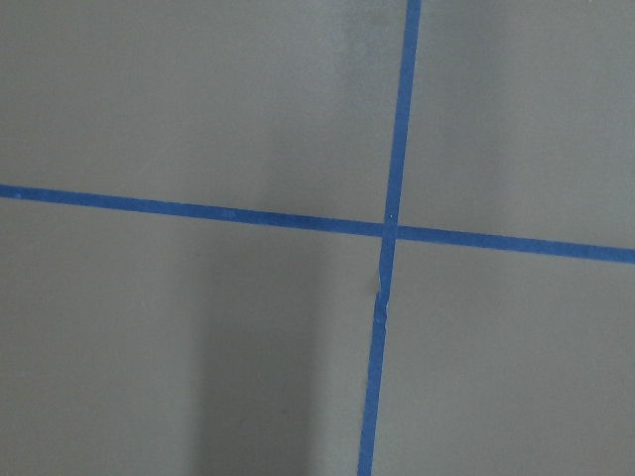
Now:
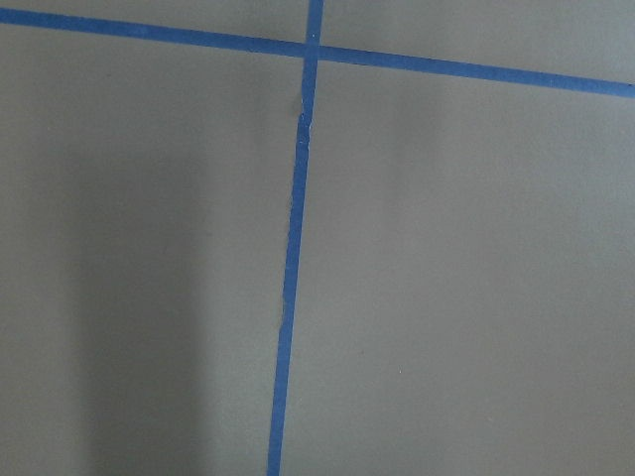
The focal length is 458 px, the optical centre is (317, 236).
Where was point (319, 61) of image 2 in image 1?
[397, 240]
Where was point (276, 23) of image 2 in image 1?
[355, 205]
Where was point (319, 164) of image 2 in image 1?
[396, 341]
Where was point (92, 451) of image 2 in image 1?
out of view
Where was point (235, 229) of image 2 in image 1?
[309, 404]
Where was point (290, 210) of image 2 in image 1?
[365, 387]
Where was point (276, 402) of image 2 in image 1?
out of view
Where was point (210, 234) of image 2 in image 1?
[284, 408]
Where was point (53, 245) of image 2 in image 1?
[137, 411]
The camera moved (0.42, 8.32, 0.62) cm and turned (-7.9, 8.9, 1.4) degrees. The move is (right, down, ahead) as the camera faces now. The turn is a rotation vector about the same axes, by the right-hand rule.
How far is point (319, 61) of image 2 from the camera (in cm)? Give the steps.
Match in image 1: (397, 240)
Lens distortion: small
Without the rotation = (397, 240) rotated by (7.9, -8.9, -1.4) degrees = (325, 176)
Parallax in y = 176 - 61 = 115 px
Pixels from centre = 176 - 236 = -60 px
Depth = (focal length · move down - pixels from centre · move ahead) / parallax = (458 · 8.32 - (-60) · 0.62) / 115 = (3810.56 - (-37.2)) / 115 = 3847.76 / 115 = 33.5 cm
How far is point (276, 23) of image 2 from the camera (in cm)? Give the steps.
Match in image 1: (355, 205)
Lens distortion: small
Without the rotation = (355, 205) rotated by (7.9, -8.9, -1.4) degrees = (282, 140)
Parallax in y = 140 - 23 = 117 px
Pixels from centre = 140 - 236 = -96 px
Depth = (focal length · move down - pixels from centre · move ahead) / parallax = (458 · 8.32 - (-96) · 0.62) / 117 = (3810.56 - (-59.52)) / 117 = 3870.08 / 117 = 33.1 cm
